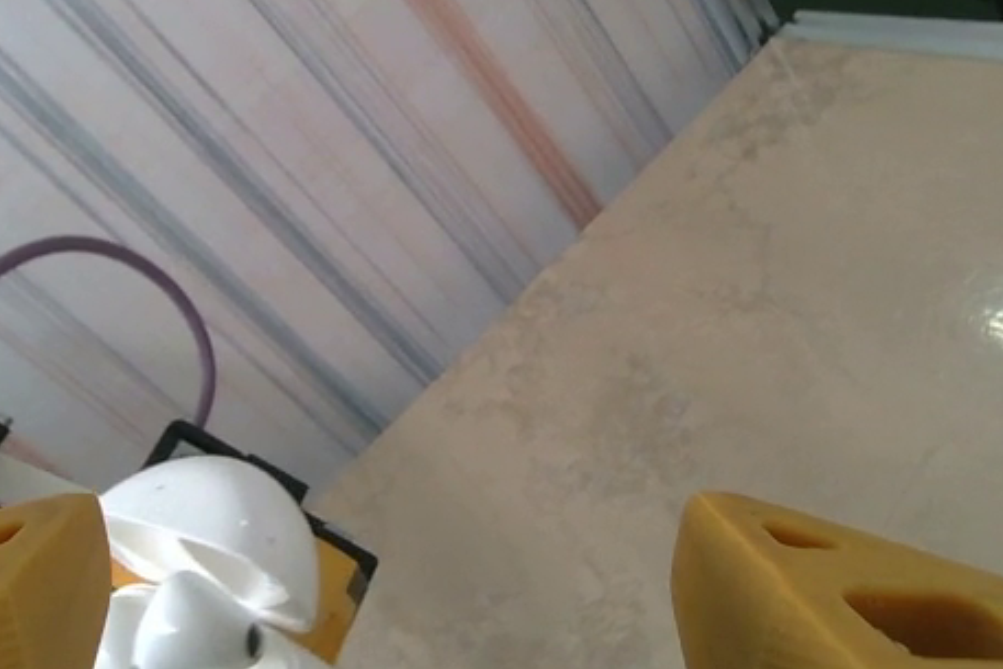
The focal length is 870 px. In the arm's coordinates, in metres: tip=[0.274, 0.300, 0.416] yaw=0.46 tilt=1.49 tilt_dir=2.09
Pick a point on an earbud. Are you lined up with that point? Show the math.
Earbud: pixel (198, 632)
Spot straight below the gripper: below the image
Error right in the image ≈ -0.039 m
Error up in the image ≈ 0.007 m
Image right, in the arm's axes = (cos(yaw), sin(yaw)) = (cos(0.46), sin(0.46)) = (0.896, 0.444)
Image up, in the arm's axes = (-sin(yaw), cos(yaw)) = (-0.444, 0.896)
Move = error right × image right + error up × image up = -0.039 × (0.896, 0.444) + 0.007 × (-0.444, 0.896) = (-0.038, -0.011) m
Target = tip + move = (0.274, 0.300) + (-0.038, -0.011) = (0.236, 0.289) m
Distance to move = √((-0.038)² + (-0.011)²) = 0.040 m
Lined up (within 0.02 m)? 0.040 ≥ 0.02, so no
